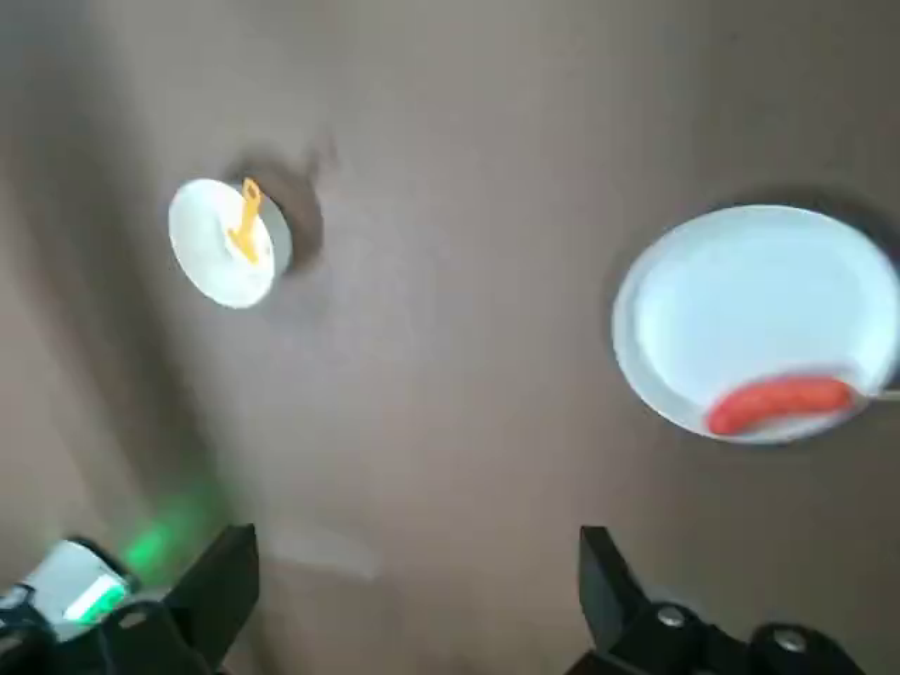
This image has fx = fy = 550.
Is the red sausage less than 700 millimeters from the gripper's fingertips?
Yes.

